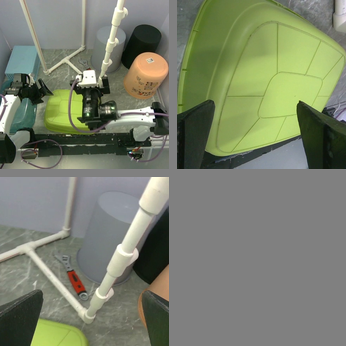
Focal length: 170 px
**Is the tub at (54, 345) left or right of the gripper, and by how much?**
left by 10.0 cm

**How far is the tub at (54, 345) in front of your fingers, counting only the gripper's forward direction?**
4.6 cm

